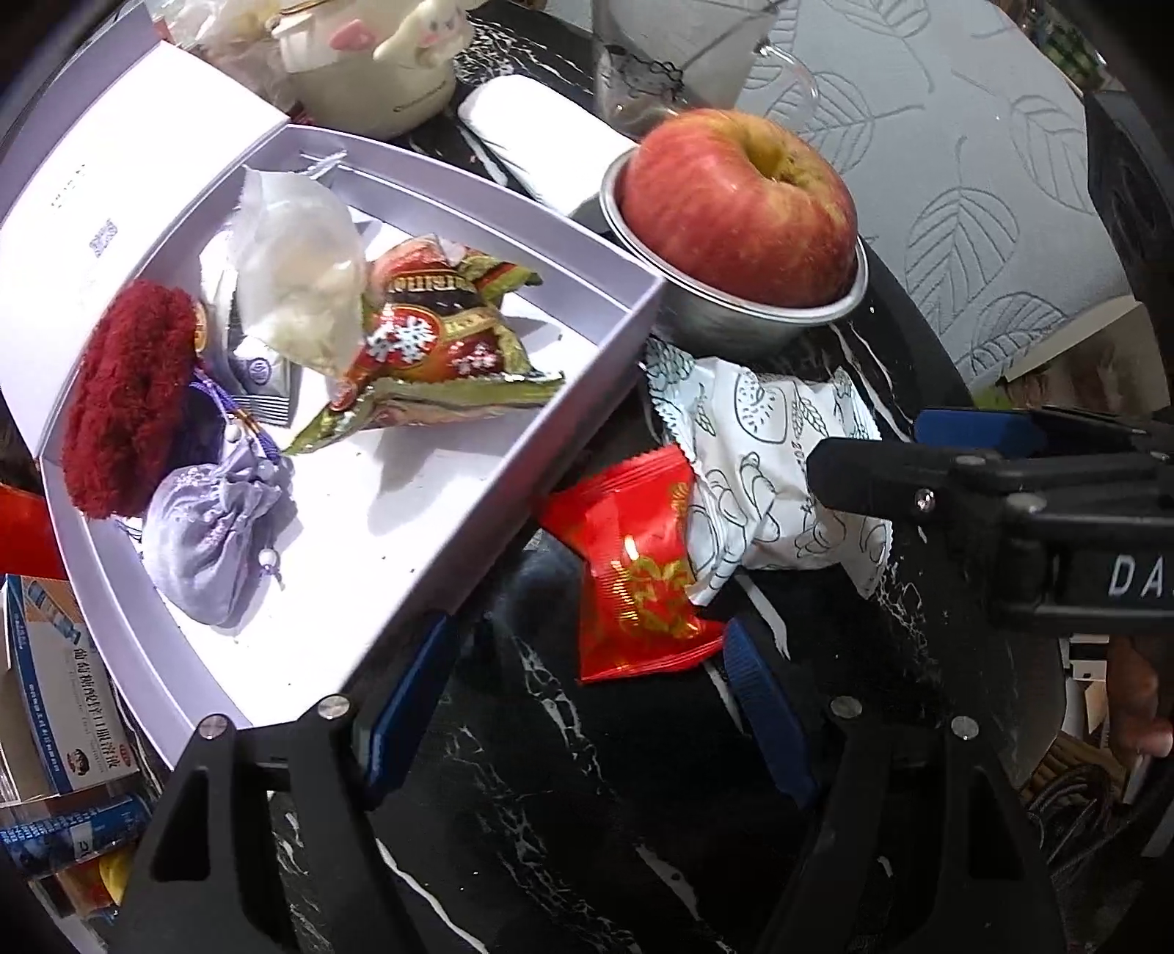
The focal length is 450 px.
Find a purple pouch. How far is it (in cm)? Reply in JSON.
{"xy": [213, 543], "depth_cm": 11.9}
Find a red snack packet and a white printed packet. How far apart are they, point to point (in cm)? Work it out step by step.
Red snack packet: pixel (638, 579), depth ≈ 12.3 cm
White printed packet: pixel (763, 470), depth ≈ 11.8 cm
Offset in the image plane ≈ 4.6 cm
Depth offset = 12.3 - 11.8 = 0.5 cm
Straight-line distance = sqrt(offset in the image plane^2 + depth offset^2) = sqrt(4.6^2 + 0.5^2) = 4.6 cm
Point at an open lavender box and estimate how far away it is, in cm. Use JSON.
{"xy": [513, 456], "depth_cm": 10.1}
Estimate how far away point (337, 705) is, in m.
0.072
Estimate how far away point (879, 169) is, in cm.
21.9
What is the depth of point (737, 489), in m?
0.120
